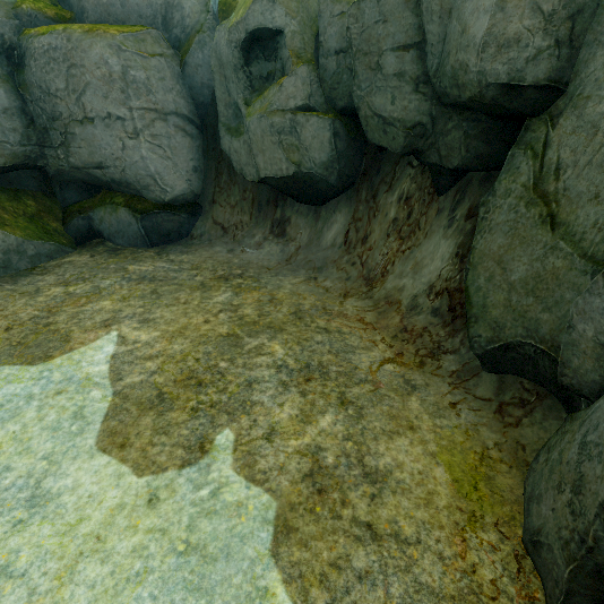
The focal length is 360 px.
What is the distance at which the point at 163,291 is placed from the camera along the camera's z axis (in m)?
9.35

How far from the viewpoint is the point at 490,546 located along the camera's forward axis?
3834mm

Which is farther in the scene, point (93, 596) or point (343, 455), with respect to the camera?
point (343, 455)

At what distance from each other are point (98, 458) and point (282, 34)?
9.67 m

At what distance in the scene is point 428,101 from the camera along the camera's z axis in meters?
7.07

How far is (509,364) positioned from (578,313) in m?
2.37

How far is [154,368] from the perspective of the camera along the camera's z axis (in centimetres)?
662

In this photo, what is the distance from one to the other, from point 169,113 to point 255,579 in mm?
11931

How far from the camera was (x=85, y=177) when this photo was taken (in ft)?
39.7

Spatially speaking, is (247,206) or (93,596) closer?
(93,596)

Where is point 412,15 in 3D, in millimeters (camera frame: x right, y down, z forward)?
(1950, -5039, 6591)

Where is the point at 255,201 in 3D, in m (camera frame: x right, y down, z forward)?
(-1.56, -3.30, 12.22)

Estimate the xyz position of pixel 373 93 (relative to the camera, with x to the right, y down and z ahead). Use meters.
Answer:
(1.49, -4.31, 7.69)

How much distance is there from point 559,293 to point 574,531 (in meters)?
2.91

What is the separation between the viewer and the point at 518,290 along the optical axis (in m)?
5.24

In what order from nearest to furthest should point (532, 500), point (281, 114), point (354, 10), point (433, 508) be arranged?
point (532, 500)
point (433, 508)
point (354, 10)
point (281, 114)

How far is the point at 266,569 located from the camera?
3.68 m

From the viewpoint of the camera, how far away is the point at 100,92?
10394 millimetres

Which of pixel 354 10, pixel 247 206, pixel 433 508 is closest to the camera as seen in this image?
pixel 433 508

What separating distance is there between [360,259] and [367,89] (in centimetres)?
380

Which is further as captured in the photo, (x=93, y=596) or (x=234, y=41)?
(x=234, y=41)

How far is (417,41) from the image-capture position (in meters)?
6.73

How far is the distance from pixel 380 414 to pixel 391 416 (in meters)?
0.17
